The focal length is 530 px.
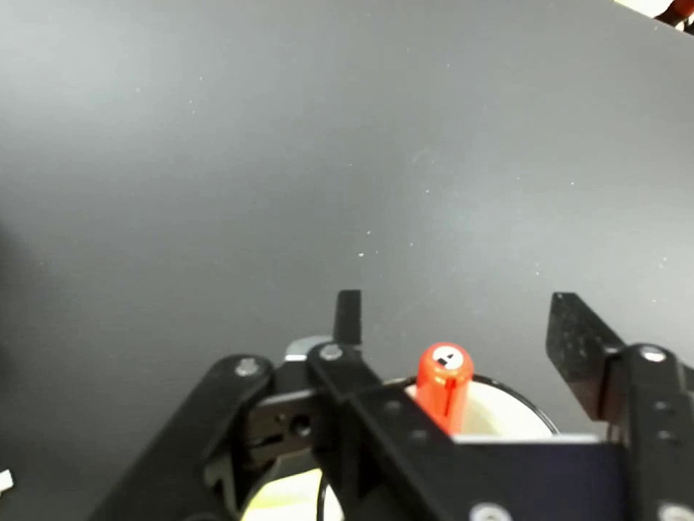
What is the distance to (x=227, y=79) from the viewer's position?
29.6 centimetres

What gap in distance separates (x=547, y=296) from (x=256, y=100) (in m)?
0.194

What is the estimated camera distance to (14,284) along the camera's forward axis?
266 mm

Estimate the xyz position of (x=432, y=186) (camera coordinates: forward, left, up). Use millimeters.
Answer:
(295, -48, 41)

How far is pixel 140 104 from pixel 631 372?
0.882ft

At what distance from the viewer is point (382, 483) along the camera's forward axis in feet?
0.285

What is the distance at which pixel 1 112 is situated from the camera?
281 millimetres

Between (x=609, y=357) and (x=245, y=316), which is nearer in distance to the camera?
(x=609, y=357)

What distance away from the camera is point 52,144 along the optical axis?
0.919ft

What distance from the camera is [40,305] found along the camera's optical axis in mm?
265

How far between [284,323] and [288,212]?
5.9 centimetres

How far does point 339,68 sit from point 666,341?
9.46 inches

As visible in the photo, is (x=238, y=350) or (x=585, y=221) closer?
(x=238, y=350)

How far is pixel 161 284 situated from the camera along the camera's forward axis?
0.893 feet

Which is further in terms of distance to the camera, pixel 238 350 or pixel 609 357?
pixel 238 350

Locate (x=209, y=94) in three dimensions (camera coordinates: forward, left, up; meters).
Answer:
(0.293, 0.075, 0.091)

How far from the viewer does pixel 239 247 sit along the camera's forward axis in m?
0.279

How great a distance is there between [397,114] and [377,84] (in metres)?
0.021

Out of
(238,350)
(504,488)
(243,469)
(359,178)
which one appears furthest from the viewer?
(359,178)

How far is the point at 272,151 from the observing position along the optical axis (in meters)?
0.290

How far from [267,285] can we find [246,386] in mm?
170

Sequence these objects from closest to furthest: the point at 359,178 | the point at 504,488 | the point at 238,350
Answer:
1. the point at 504,488
2. the point at 238,350
3. the point at 359,178

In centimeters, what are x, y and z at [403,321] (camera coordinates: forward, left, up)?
(28.0, -3.0, -3.2)
